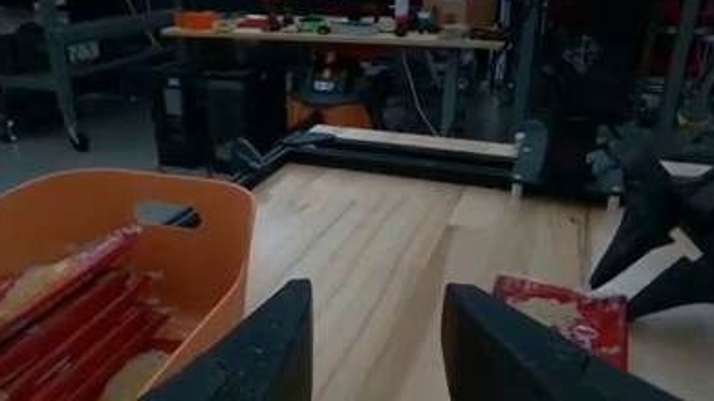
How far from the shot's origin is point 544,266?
1.870 ft

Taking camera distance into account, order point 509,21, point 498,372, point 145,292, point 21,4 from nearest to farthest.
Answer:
1. point 498,372
2. point 145,292
3. point 509,21
4. point 21,4

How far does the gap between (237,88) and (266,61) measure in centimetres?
35.8

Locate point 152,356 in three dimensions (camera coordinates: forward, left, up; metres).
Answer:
(0.398, 0.140, -0.107)

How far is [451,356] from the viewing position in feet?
0.322

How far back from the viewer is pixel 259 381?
0.218 feet

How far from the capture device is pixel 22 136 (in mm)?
3655

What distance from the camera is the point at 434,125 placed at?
346.8 cm

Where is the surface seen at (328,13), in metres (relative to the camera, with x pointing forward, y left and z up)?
(3.455, 0.168, 1.084)

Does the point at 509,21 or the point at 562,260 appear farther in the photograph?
the point at 509,21

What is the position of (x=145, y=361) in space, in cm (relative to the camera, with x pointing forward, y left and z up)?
(39.3, 14.3, -10.9)

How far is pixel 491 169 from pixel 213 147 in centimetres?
260.3

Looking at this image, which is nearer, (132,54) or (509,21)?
(509,21)

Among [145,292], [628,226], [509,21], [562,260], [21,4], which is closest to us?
[145,292]

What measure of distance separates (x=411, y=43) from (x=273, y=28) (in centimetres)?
76.3

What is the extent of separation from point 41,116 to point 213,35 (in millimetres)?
1489

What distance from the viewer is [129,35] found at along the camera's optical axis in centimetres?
382.1

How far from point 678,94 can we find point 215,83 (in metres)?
2.341

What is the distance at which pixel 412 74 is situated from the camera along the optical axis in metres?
3.501

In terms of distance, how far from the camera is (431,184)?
758 mm

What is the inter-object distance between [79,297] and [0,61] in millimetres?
3811

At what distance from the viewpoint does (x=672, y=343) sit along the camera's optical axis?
0.460 metres

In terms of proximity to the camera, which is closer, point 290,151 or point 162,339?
point 162,339
